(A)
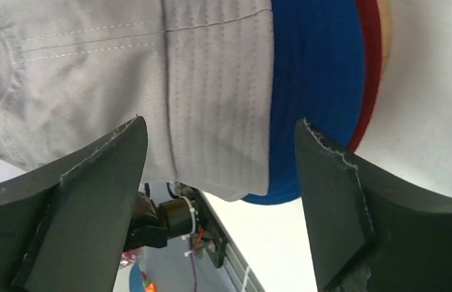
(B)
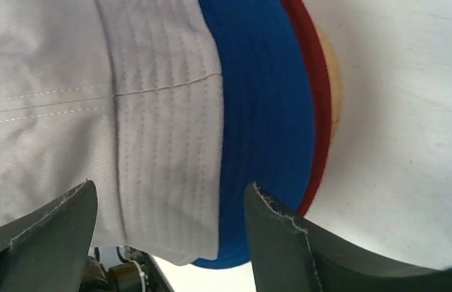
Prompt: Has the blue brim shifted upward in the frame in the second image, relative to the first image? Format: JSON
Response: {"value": "no"}

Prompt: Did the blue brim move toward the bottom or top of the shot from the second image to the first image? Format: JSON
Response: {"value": "top"}

